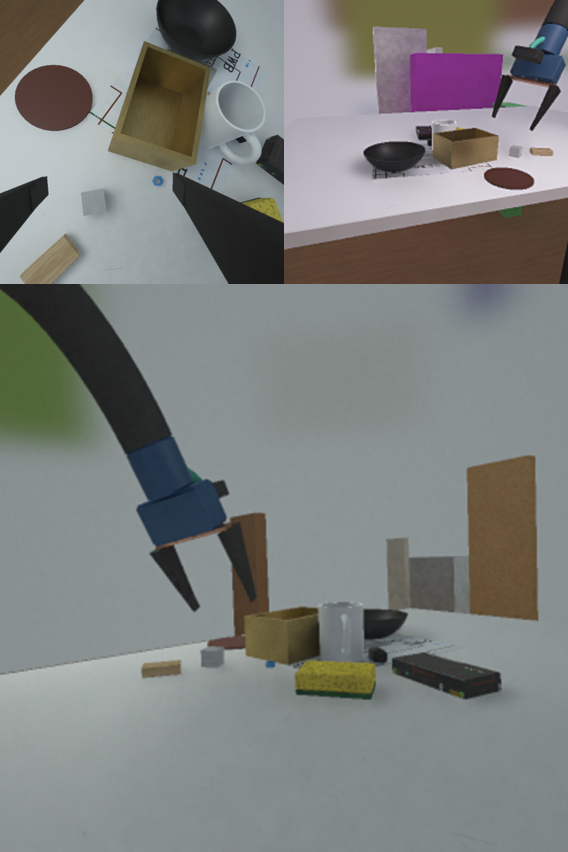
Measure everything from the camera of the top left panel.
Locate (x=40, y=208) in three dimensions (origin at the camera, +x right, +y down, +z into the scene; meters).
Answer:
(-0.118, 0.077, 0.199)

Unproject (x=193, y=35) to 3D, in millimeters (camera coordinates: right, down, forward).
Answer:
(94, -197, 337)

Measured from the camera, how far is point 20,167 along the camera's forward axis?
8.07 inches

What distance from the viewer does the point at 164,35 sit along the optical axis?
0.274 m

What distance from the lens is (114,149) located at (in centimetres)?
21.9

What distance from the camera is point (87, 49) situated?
0.901 ft

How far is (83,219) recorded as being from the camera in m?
0.209

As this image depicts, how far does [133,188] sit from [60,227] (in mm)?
98

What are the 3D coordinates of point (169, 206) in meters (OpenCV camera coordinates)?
(0.035, 0.087, 0.241)

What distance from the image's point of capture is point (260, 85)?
0.349 m

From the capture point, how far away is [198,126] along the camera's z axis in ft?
0.689

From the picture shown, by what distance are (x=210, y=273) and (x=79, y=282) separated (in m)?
0.160

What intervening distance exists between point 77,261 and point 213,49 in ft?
1.239

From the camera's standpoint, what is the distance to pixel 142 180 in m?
0.241

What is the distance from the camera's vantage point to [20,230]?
18.9 cm
